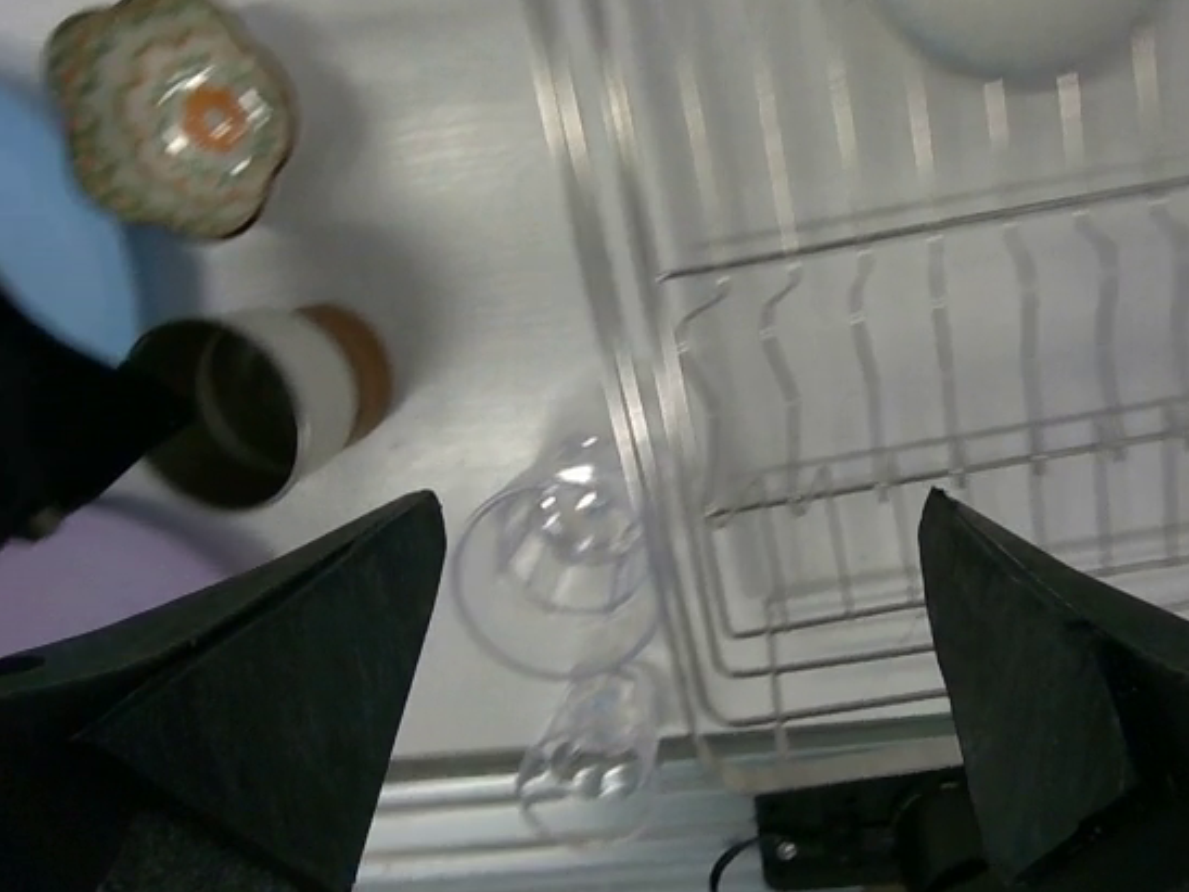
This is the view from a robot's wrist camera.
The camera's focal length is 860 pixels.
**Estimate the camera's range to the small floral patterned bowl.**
36.4 centimeters

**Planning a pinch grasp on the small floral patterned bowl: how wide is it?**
9.0 centimeters

